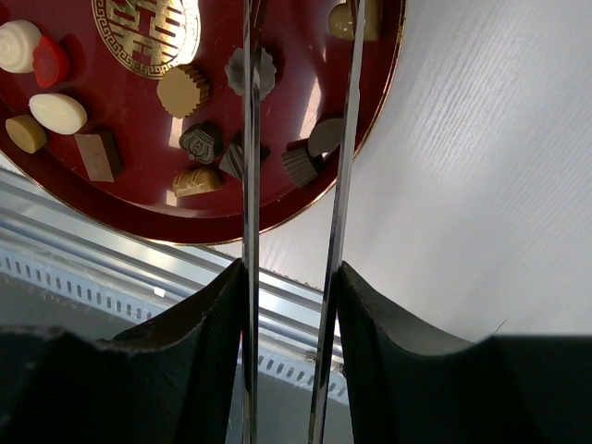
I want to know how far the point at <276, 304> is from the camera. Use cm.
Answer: 32.3
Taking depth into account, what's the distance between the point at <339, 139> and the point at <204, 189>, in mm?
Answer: 97
